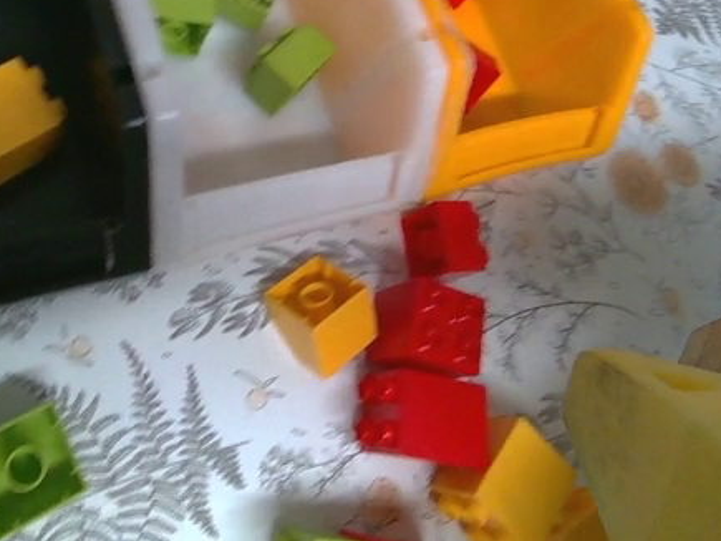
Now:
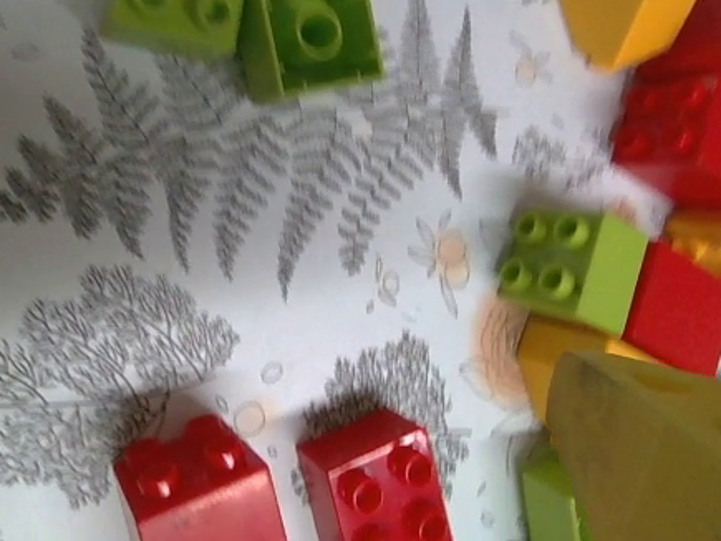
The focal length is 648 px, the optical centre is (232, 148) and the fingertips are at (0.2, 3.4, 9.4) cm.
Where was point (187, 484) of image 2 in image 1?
out of view
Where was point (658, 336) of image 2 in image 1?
out of view
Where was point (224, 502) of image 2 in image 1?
out of view
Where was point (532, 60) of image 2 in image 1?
[262, 383]
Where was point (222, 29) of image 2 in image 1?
out of view
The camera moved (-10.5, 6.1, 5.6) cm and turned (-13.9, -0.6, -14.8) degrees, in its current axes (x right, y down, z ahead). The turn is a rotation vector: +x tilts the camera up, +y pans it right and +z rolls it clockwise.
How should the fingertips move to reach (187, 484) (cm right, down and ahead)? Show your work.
Match in image 1: out of view, so can't triangulate
Depth by eye ~ 14.6 cm
Right of the camera = (x - centre x) * depth / focal length = (187 - 232) * 14.6 / 648 = -1.0 cm
Down from the camera = (y - centre y) * depth / focal length = (484 - 148) * 14.6 / 648 = 7.6 cm
From the fingertips = (right, down, depth) - fingertips = (-1.0, 7.6, 14.6) - (0.2, 3.4, 9.4) = (-1.2, 4.2, 5.2) cm
Between the fingers? no
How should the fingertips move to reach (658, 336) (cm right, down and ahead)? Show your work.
Match in image 1: out of view, so can't triangulate
Depth by eye ~ 19.0 cm
Right of the camera ~ 12.7 cm
Down from the camera ~ 5.6 cm
From the fingertips = (right, down, depth) - fingertips = (12.7, 5.6, 19.0) - (0.2, 3.4, 9.4) = (12.5, 2.2, 9.6) cm
Between the fingers? no
